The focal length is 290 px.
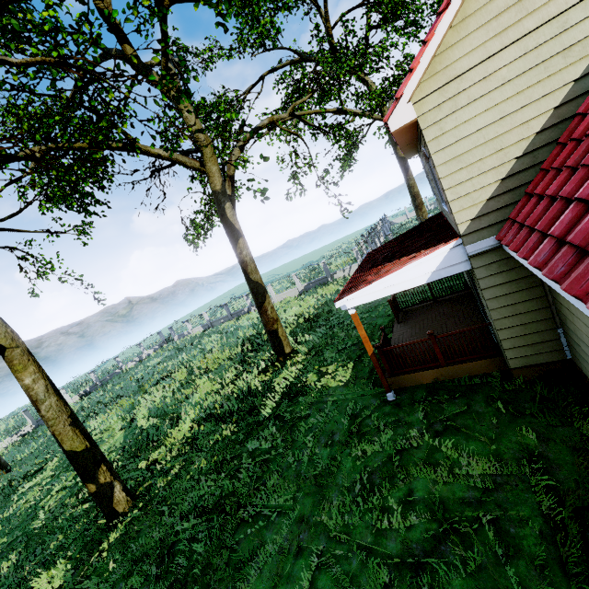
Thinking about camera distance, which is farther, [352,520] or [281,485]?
[281,485]

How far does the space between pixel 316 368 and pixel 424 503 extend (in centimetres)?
716

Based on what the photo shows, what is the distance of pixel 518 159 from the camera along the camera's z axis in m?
5.38

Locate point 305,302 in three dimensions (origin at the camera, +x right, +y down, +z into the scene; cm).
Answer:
(88, 65, 2456)

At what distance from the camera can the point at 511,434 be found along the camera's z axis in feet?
18.3

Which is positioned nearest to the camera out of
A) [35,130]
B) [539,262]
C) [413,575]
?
[539,262]

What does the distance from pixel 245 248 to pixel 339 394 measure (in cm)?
758

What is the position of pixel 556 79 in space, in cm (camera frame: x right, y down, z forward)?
(432, -355, 486)

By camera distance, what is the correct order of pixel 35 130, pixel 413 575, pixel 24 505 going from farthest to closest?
pixel 24 505, pixel 35 130, pixel 413 575

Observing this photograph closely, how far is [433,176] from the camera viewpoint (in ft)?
26.3

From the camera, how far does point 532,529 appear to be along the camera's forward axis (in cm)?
413

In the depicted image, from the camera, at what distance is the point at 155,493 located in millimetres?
8812

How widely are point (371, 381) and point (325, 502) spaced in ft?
13.5

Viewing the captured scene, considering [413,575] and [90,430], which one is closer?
[413,575]

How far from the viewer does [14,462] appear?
20031mm

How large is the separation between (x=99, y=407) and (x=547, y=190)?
28.0 meters

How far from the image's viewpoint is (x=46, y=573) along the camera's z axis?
7941mm

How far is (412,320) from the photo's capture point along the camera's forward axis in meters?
11.3

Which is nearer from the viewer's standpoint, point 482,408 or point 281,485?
point 482,408

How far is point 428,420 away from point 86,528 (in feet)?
35.0

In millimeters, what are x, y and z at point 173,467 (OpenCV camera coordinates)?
(-3958, 5674, 9633)

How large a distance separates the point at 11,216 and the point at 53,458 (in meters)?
17.3

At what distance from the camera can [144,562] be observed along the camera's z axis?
6.52 metres
